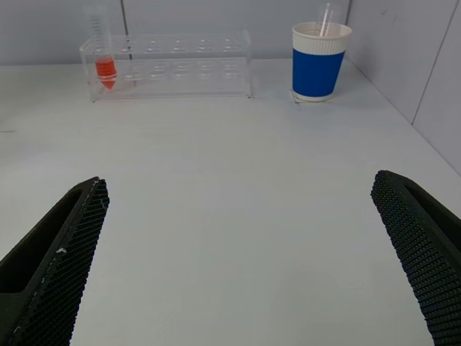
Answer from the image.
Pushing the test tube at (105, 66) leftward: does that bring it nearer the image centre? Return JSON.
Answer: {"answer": "no"}
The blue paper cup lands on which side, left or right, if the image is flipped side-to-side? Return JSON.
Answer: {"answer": "left"}
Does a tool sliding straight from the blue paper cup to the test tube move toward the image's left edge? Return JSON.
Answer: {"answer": "yes"}
